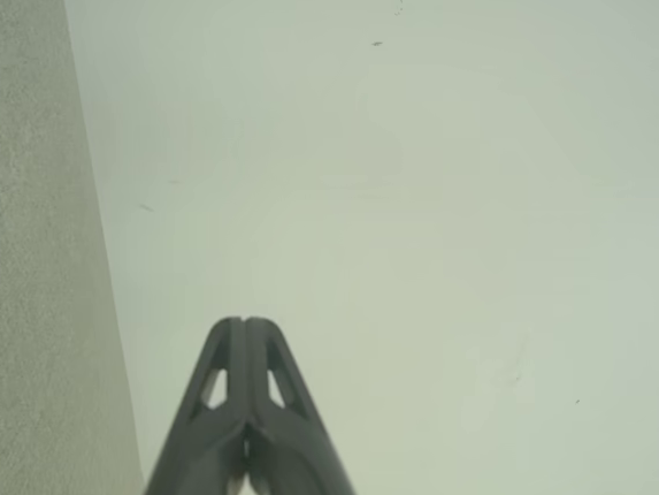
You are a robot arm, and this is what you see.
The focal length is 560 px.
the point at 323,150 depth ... 50.0 cm
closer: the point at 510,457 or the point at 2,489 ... the point at 2,489
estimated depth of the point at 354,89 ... 48.4 cm
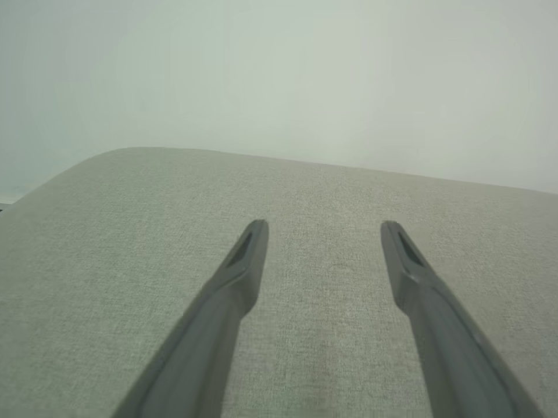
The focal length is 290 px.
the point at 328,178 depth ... 38.9 cm
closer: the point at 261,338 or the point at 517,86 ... the point at 261,338
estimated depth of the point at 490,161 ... 59.2 cm
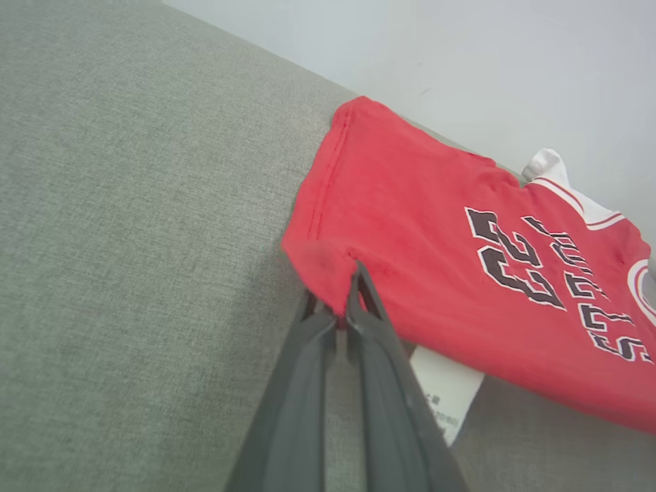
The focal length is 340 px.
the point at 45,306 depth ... 12.4 cm
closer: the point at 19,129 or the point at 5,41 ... the point at 19,129
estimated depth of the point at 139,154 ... 18.3 cm
